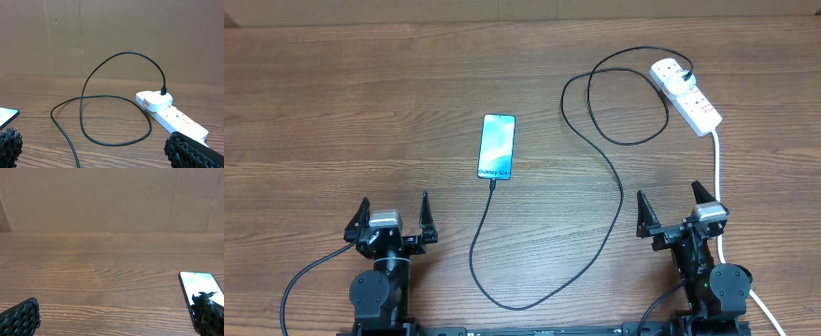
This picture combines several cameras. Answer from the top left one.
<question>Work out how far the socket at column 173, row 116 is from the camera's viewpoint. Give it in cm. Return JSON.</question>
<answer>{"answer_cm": 37.9}</answer>
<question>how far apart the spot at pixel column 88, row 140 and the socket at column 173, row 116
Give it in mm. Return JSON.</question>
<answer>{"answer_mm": 211}</answer>
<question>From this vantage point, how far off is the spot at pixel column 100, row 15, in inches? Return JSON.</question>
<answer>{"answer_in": 21.6}</answer>
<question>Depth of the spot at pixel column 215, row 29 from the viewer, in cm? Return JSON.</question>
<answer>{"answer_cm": 54.1}</answer>
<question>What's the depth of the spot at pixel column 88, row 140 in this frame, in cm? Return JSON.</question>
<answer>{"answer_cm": 33.2}</answer>
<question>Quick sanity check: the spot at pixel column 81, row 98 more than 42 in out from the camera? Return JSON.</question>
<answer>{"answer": false}</answer>
